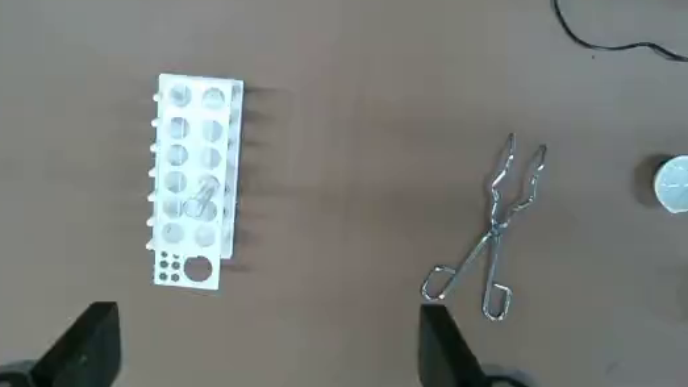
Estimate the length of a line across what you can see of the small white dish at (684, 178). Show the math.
Real span: about 6.6 cm
Opposite edges: (683, 155), (683, 211)
Span in the image = 211 - 155 = 56 px
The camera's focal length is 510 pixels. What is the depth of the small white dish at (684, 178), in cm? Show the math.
Distance from the camera = focal length * real span / span in the image = 510 * 6.6 / 56 = 60.1 cm
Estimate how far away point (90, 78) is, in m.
0.61
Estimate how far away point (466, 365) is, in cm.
10.6
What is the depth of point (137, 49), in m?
0.60
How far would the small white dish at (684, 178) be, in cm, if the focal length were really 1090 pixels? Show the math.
Distance from the camera = focal length * real span / span in the image = 1090 * 6.6 / 56 = 128.5 cm
